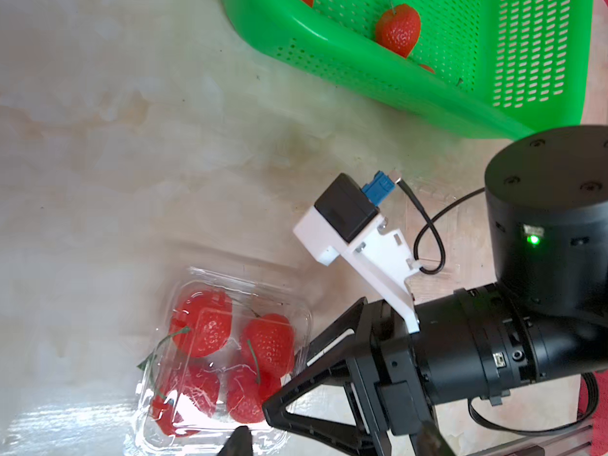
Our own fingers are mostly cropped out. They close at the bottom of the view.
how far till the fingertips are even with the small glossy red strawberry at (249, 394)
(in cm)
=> 9.2 cm
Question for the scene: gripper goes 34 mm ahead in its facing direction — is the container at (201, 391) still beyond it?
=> yes
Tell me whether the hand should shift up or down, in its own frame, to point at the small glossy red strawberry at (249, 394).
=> down
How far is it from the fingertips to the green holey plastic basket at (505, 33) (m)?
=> 0.442 m
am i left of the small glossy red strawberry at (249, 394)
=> no
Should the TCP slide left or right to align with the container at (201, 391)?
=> left
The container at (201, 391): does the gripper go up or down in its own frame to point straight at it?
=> down
